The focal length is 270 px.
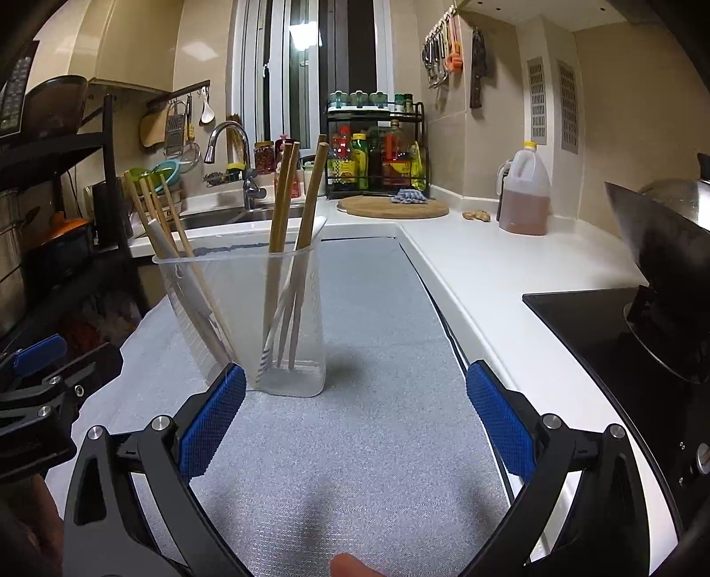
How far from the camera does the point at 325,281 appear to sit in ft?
1.590

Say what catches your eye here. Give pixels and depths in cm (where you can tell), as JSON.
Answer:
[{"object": "holder", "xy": [249, 320], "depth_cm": 23.3}, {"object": "wok", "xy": [666, 284]}, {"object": "oil jug", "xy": [526, 195], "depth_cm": 55.9}, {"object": "round wooden board", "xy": [393, 208], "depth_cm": 74.9}, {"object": "white counter", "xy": [510, 266], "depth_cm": 41.4}]

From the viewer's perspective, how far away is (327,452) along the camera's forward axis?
0.203 metres

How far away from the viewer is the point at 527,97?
0.559 meters

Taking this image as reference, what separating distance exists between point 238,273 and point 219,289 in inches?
1.08

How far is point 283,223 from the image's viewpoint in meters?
0.170

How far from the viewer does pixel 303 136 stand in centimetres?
114.4

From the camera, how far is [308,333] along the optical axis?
0.242 meters

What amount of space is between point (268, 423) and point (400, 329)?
20.2 centimetres

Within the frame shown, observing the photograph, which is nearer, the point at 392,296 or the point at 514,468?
the point at 514,468

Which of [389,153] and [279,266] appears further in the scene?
[389,153]

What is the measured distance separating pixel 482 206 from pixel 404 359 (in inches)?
25.34

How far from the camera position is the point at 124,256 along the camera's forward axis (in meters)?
0.614

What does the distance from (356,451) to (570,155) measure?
88.7 centimetres

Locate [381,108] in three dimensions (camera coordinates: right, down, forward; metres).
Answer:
(0.107, -0.714, 0.896)

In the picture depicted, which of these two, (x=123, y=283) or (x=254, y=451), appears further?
(x=123, y=283)

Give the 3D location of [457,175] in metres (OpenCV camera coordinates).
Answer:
(0.324, -0.365, 0.764)

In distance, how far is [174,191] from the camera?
1.002 m
